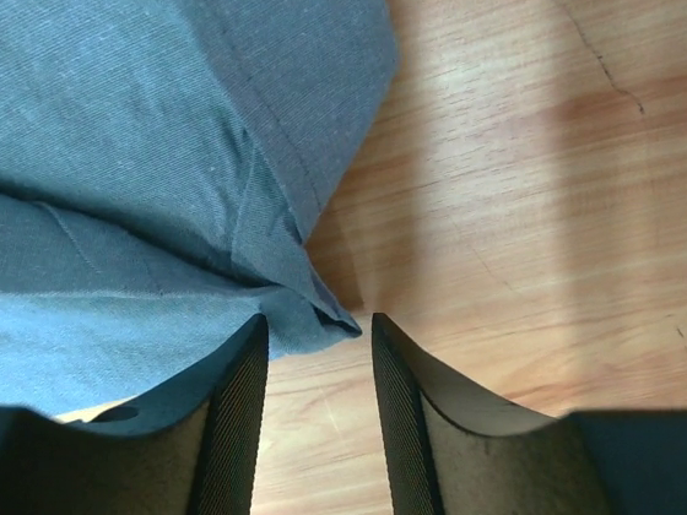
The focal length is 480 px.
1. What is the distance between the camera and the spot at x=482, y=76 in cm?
Roughly 11.9 cm.
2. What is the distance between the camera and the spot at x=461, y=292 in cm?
Roughly 14.7 cm.
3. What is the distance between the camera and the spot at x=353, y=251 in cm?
Roughly 14.1 cm.
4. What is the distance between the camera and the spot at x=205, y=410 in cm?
Roughly 7.6 cm.
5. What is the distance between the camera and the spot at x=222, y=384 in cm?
Roughly 8.9 cm.
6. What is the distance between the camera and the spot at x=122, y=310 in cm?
Roughly 14.5 cm.
